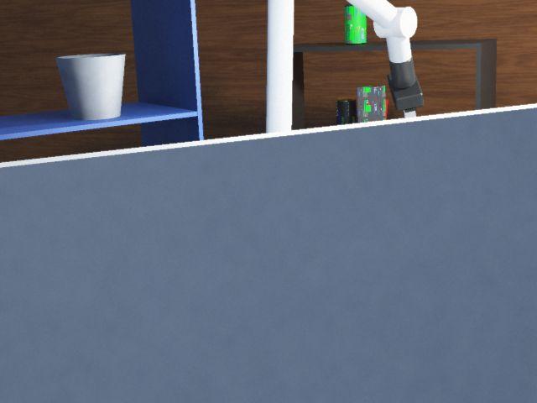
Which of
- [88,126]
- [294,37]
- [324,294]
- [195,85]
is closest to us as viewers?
[324,294]

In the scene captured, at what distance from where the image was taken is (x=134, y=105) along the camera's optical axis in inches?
45.04

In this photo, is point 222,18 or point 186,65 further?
point 222,18

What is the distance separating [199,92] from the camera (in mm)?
1039

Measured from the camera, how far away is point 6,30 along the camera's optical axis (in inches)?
164.35

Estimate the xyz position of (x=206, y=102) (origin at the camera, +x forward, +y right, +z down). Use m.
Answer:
(3.787, -0.285, -0.456)

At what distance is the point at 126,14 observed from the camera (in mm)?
3859

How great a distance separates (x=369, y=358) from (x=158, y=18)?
57.7cm

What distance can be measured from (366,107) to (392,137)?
1.889 meters

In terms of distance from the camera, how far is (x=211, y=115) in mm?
3792

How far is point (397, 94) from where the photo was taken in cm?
150.3

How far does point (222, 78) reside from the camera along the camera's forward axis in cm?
372.5

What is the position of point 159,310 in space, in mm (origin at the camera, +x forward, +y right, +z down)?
(644, -85, 85)

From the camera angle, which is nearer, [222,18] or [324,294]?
[324,294]

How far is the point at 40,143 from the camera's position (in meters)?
4.250

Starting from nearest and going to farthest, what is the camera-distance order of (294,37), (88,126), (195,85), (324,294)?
(324,294) → (88,126) → (195,85) → (294,37)

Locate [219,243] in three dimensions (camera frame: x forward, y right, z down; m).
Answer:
(0.653, -0.039, 0.033)

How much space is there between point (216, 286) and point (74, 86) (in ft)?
1.433

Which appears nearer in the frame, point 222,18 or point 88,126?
point 88,126

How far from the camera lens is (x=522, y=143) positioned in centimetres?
75.8

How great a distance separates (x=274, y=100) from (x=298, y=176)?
24.80 inches

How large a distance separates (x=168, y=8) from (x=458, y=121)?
0.487 m

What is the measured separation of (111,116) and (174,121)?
11.2 centimetres
